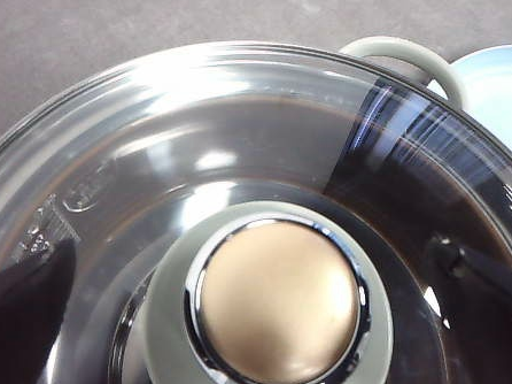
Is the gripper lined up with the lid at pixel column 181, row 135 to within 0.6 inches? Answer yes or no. No.
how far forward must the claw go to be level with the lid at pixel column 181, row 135 About 4.1 inches along the axis.
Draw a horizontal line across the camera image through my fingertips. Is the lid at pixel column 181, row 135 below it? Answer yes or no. No.
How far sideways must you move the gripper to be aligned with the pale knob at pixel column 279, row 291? Probably 0.3 inches right.
